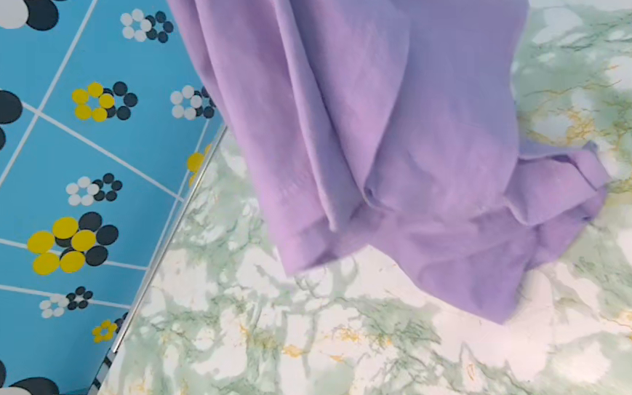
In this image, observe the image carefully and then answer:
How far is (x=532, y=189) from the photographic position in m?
0.319

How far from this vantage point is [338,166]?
23.6 centimetres

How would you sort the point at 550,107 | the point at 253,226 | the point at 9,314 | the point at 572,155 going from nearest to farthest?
the point at 572,155 → the point at 550,107 → the point at 253,226 → the point at 9,314

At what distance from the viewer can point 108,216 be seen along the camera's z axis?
719 mm

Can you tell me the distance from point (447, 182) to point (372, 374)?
249 mm

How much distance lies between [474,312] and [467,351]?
0.035m

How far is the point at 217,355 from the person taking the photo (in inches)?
22.66

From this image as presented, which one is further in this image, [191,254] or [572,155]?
[191,254]

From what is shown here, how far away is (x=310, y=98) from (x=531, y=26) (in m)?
0.323

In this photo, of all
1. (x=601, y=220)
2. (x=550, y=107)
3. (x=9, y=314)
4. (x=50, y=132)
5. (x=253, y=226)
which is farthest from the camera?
(x=9, y=314)

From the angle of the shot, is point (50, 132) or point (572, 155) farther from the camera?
point (50, 132)

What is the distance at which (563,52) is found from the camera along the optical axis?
41.1cm

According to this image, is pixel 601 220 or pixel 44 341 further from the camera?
pixel 44 341

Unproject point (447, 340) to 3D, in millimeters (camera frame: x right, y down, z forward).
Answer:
(116, 115, 405)

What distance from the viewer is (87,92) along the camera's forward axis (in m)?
0.654

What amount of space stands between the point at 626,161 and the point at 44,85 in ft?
2.040

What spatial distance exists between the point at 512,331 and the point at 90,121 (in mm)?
558

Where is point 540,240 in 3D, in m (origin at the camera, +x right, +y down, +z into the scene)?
(0.180, 0.032, 0.365)

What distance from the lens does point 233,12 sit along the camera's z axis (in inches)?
8.53

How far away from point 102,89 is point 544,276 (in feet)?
1.856

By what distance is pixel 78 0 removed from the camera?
618mm

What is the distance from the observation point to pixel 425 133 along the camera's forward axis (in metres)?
0.243

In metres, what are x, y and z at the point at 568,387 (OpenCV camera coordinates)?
(0.188, 0.132, 0.335)
